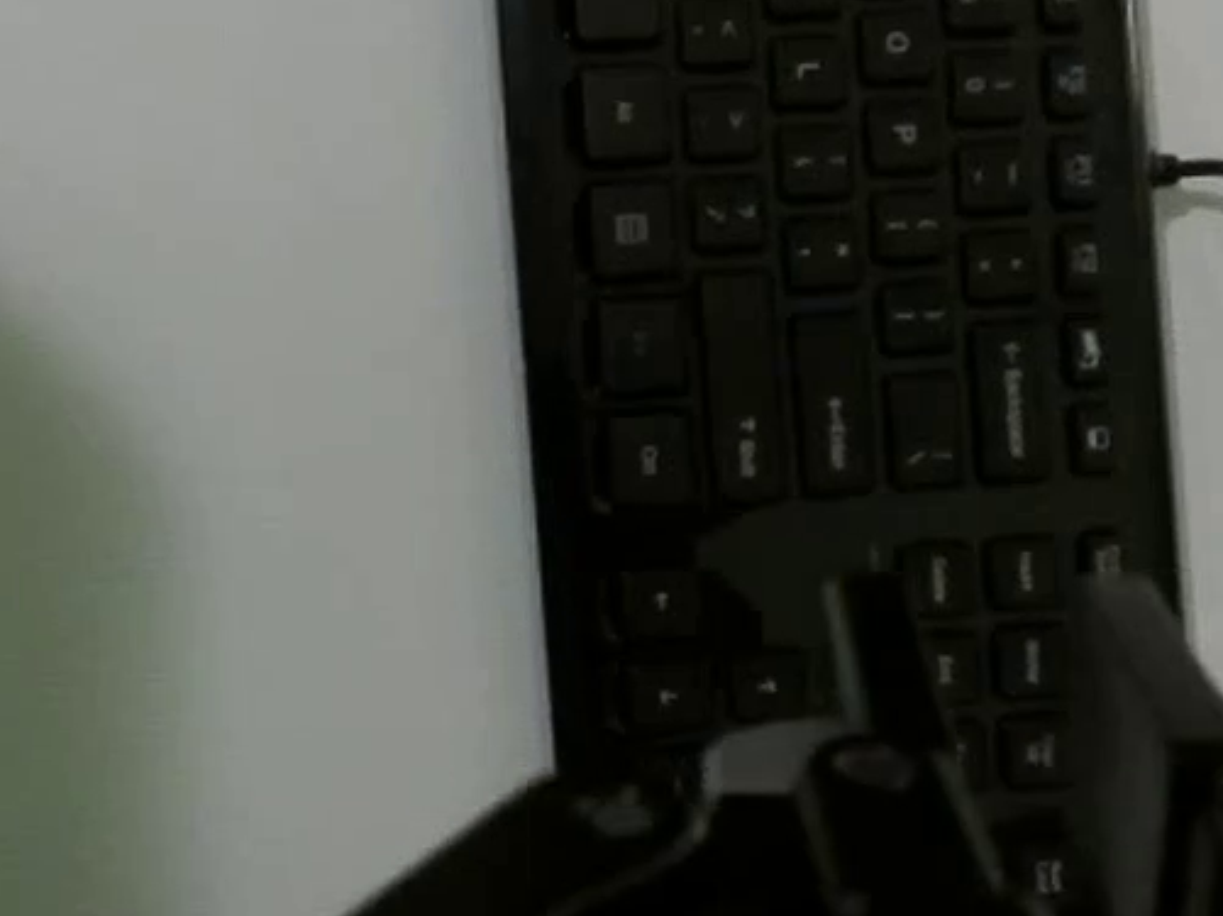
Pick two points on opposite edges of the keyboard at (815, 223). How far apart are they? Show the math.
True size ≈ 13.4 cm
Opposite edges: (515, 245), (1145, 200)
Apparent size = √((1145 − 515)² + (245 − 200)²) = 632 px
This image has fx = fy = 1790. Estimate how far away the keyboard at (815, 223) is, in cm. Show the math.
Depth = focal length × true size / apparent size = 1790 × 13.4 / 632 = 38.0 cm
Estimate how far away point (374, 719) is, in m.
0.368
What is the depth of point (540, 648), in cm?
37.5
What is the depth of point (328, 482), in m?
0.367
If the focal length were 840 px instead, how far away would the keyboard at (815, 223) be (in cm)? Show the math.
Depth = focal length × true size / apparent size = 840 × 13.4 / 632 = 17.8 cm
